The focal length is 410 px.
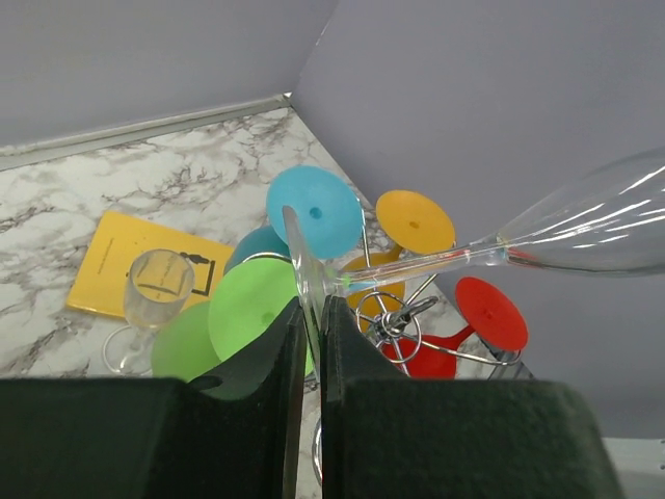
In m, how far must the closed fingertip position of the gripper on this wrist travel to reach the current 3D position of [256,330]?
0.093

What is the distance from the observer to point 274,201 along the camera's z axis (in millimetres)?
286

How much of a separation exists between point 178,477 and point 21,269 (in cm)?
58.5

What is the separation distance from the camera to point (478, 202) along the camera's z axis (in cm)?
77.3

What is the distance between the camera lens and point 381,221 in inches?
13.53

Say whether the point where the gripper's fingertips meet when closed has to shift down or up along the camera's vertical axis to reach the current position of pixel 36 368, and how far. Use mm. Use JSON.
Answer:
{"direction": "down", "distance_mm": 107}

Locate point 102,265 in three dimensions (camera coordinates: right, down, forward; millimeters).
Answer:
(-301, 14, 520)

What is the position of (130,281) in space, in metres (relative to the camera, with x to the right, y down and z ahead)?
(-0.170, 0.022, 0.335)

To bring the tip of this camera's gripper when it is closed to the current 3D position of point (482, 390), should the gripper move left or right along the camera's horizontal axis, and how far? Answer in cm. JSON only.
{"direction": "right", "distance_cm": 1.9}

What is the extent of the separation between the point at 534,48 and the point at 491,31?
73 mm

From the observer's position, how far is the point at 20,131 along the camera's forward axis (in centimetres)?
55.2

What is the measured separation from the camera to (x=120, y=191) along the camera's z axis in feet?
1.966

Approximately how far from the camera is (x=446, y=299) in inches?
33.18

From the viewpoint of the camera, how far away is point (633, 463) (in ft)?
1.476

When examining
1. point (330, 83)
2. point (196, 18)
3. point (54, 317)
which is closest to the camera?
point (54, 317)

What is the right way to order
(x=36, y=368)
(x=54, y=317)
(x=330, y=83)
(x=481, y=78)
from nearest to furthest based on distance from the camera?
(x=36, y=368), (x=54, y=317), (x=481, y=78), (x=330, y=83)

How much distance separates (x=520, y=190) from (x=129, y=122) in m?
0.677

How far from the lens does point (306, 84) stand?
91.4cm

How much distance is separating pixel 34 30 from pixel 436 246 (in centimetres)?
50.6

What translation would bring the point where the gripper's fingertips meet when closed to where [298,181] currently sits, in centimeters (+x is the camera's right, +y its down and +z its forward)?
(-2.1, -7.3, 15.2)

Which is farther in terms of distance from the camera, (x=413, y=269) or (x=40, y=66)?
(x=40, y=66)

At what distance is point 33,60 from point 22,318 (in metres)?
0.307

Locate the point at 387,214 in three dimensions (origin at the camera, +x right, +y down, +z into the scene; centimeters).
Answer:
(4.4, -3.5, 35.2)

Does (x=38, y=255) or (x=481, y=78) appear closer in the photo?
(x=38, y=255)

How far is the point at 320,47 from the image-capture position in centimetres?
85.0

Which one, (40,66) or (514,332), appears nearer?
(514,332)

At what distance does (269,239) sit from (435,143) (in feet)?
1.747
